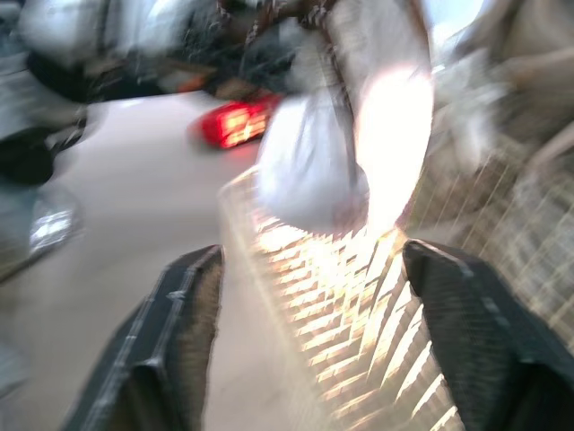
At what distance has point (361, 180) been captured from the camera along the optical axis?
132 mm

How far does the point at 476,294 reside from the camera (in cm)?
6.8

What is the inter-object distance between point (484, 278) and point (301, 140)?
0.09m

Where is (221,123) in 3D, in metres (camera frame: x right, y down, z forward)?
(-0.090, -0.127, 0.473)

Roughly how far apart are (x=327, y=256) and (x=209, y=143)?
10.34 inches

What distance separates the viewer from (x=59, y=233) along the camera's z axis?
1.233 ft

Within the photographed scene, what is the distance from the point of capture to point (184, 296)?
70mm

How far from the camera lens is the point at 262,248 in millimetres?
355

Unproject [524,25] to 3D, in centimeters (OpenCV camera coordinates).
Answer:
(11.6, -9.4, 16.9)

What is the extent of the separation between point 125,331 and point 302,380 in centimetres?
22.5

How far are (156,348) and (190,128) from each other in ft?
1.68

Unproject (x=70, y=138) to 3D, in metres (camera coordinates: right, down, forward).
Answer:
(-0.196, -0.071, 0.313)

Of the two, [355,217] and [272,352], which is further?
[272,352]

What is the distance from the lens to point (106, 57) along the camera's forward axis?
259mm

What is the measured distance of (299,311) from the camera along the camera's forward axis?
0.995 feet

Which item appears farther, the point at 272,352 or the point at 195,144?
the point at 195,144

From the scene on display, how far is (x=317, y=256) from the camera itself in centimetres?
34.4

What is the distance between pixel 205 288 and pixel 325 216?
0.212 feet

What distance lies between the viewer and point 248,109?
47.7cm

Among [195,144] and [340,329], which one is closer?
[340,329]

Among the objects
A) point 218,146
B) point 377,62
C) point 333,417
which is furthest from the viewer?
point 218,146

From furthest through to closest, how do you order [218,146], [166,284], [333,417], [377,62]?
[218,146]
[333,417]
[377,62]
[166,284]
